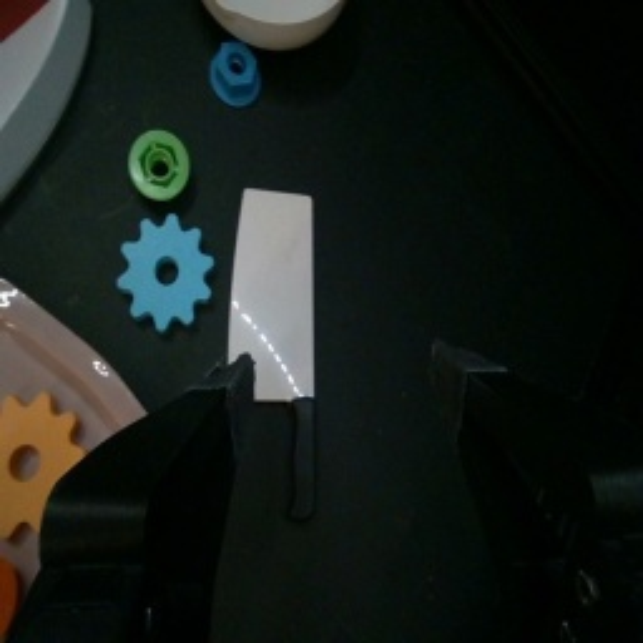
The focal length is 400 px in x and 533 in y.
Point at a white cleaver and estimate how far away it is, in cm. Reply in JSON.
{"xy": [277, 297], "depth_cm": 26.1}
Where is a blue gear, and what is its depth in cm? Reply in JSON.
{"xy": [164, 272], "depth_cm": 24.5}
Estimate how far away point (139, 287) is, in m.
0.234
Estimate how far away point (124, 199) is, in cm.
24.8
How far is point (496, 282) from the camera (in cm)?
30.8
